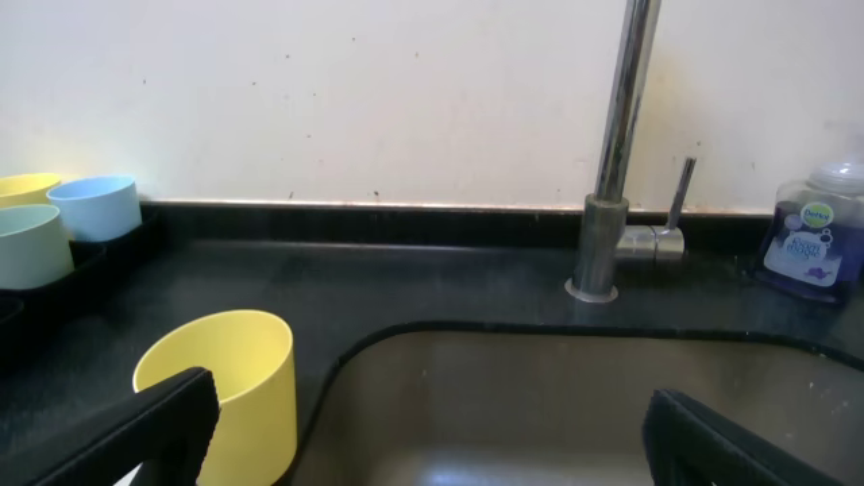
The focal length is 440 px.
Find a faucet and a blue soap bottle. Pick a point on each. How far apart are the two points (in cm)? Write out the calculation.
Faucet: at (614, 176), depth ≈ 40.8 cm
Blue soap bottle: at (817, 236), depth ≈ 44.5 cm
Gap across the image ≈ 22.9 cm
Depth gap = 44.5 − 40.8 = 3.7 cm
Straight-line distance = √(gap across the image² + depth gap²) = √(22.9² + 3.7²) = 23.2 cm
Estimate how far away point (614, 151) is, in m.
0.40
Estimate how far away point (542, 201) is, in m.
0.53
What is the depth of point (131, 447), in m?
0.07
